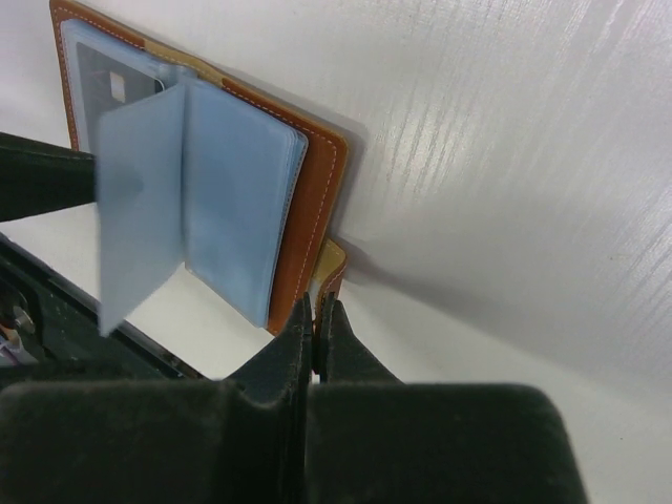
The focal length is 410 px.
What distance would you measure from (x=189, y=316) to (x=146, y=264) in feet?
0.24

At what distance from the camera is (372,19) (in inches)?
4.85

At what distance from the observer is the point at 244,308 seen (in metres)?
0.19

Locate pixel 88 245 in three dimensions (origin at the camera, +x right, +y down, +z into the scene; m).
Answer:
(-0.165, -0.006, 0.270)

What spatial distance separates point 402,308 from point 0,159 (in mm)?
144

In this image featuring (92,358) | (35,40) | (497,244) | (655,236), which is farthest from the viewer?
(92,358)

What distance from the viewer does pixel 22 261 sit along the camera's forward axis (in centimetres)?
34.3

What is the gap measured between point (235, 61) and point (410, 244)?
0.09 m

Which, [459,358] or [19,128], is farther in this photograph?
[19,128]

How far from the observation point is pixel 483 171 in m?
0.13

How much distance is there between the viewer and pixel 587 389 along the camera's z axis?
0.461 ft

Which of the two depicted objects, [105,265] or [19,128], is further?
[19,128]

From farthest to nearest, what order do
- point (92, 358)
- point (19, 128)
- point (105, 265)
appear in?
point (92, 358)
point (19, 128)
point (105, 265)

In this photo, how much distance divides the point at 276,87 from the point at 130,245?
8.6 centimetres

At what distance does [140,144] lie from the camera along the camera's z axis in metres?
0.15

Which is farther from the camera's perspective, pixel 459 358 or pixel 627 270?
pixel 459 358

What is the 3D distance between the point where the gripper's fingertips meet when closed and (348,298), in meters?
0.03

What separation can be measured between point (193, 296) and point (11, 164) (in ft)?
0.40

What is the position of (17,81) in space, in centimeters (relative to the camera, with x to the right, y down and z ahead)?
(-18.1, -9.7, 22.9)

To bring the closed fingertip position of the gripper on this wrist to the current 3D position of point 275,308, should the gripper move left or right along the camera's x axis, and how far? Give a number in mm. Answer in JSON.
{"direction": "left", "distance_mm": 22}

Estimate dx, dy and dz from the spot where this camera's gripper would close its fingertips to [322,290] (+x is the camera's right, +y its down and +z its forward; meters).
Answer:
(0.000, -0.005, 0.016)

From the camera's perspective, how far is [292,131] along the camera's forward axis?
0.456 ft

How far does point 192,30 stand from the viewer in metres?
0.16

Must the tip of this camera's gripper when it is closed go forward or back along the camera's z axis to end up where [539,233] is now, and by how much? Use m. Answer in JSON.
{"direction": "back", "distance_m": 0.023}

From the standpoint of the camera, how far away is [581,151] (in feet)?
0.37

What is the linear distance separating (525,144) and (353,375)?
0.274 feet

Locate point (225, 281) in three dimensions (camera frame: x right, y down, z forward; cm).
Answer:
(-5.3, 1.3, 19.1)
